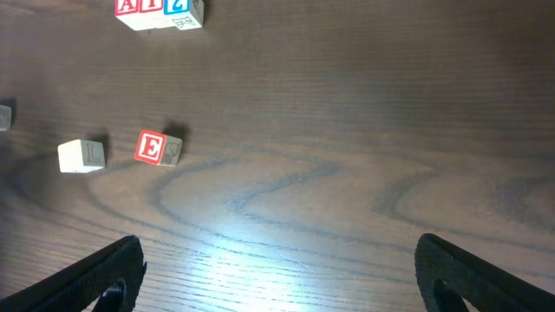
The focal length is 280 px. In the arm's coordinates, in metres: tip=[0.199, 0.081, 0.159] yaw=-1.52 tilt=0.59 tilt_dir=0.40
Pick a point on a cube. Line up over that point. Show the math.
Cube: pixel (145, 14)
Going straight down, the gripper lands at: (317, 215)
Offset right in the picture ≈ -0.172 m
Offset up in the picture ≈ 0.204 m
Picture right, in the arm's axes = (cos(yaw), sin(yaw)) = (cos(-1.52), sin(-1.52)) = (0.051, -0.999)
Picture up, in the arm's axes = (-sin(yaw), cos(yaw)) = (0.999, 0.051)
Move = offset right × picture right + offset up × picture up = -0.172 × (0.051, -0.999) + 0.204 × (0.999, 0.051) = (0.195, 0.182) m
New position = tip + move = (0.199, 0.081) + (0.195, 0.182) = (0.394, 0.263) m
Distance to move = √(0.195² + 0.182²) = 0.267 m
Already lined up (within 0.02 m)? 0.267 ≥ 0.02, so no
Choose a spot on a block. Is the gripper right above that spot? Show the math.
Block: pixel (80, 152)
Going straight down, the gripper lands at: (317, 215)
Offset right in the picture ≈ -0.242 m
Offset up in the picture ≈ 0.061 m
Picture right, in the arm's axes = (cos(yaw), sin(yaw)) = (cos(-1.52), sin(-1.52)) = (0.051, -0.999)
Picture up, in the arm's axes = (-sin(yaw), cos(yaw)) = (0.999, 0.051)
Move = offset right × picture right + offset up × picture up = -0.242 × (0.051, -0.999) + 0.061 × (0.999, 0.051) = (0.049, 0.245) m
New position = tip + move = (0.199, 0.081) + (0.049, 0.245) = (0.248, 0.326) m
Distance to move = √(0.049² + 0.245²) = 0.250 m
Lined up (within 0.02 m)? 0.250 ≥ 0.02, so no
